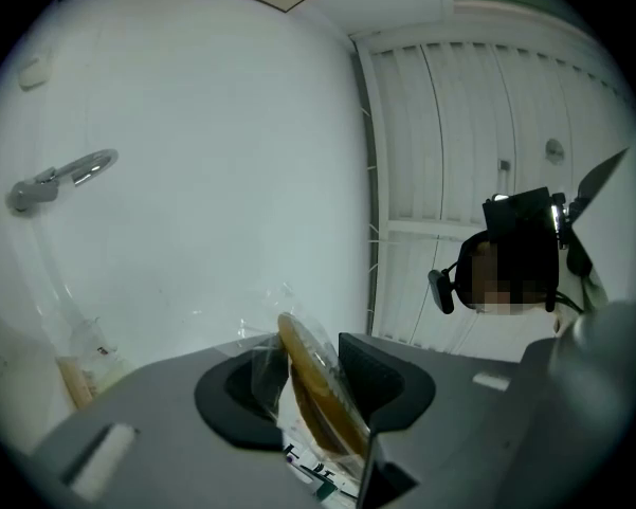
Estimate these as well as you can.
### What's the camera depth reading for pixel column 413, row 151 in cm? Tell me briefly.
123.3cm, roughly.

### What's the camera depth reading for pixel column 224, row 287 in cm? Tell me briefly.
45.6cm, roughly.

### What's the camera depth reading for pixel column 287, row 117 in cm? Tell me briefly.
55.0cm, roughly.

### What's the camera depth reading for pixel column 364, row 241 in cm? Tell me briefly.
153.0cm, roughly.

### What's the camera depth reading for pixel column 289, row 200 in cm? Tell me briefly.
64.5cm, roughly.

